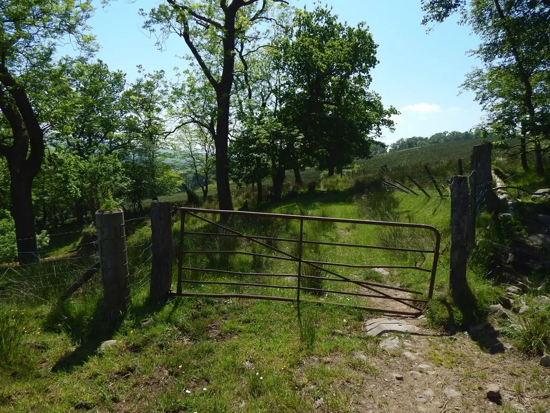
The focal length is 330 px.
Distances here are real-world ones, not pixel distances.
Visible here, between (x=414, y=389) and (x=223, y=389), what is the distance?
1959mm

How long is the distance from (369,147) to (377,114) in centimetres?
259

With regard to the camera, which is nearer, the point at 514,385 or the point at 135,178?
the point at 514,385

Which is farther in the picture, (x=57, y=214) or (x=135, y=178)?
(x=57, y=214)

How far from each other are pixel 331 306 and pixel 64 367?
3602 mm

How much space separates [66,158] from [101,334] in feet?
46.1

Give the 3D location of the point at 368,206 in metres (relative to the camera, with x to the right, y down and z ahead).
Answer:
(3.44, 0.01, 12.08)

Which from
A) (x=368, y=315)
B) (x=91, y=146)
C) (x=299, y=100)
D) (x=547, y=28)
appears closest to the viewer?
(x=368, y=315)

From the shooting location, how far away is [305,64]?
63.8 ft

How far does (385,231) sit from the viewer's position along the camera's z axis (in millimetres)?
8750

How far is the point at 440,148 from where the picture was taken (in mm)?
65938

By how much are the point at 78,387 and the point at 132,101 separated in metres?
25.2

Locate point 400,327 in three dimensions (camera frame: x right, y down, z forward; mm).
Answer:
(1766, 1691, 4613)

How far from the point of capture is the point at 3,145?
10.8 metres

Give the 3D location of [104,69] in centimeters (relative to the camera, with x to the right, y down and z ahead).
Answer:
(-1356, -1091, 2616)

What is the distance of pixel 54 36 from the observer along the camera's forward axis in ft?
37.9

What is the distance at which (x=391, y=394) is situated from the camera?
3309 mm

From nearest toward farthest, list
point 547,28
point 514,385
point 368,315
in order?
point 514,385, point 368,315, point 547,28

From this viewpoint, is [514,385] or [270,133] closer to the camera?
[514,385]

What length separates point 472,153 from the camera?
736cm

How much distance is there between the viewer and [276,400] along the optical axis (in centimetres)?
316

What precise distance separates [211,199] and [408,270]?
1980 cm

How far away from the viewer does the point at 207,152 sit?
34438mm
